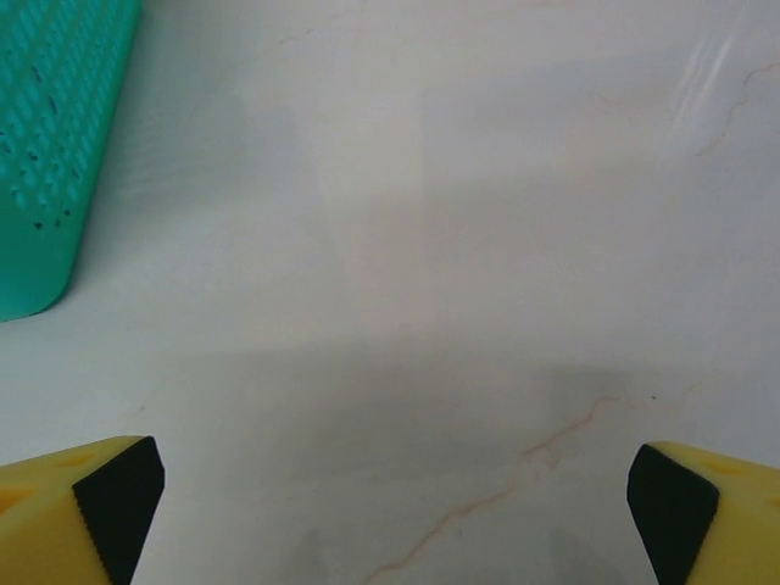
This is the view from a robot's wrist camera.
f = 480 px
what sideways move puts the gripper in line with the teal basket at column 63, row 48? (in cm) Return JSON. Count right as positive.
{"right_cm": -14.3}
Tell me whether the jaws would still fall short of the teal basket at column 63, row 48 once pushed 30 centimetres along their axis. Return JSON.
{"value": false}
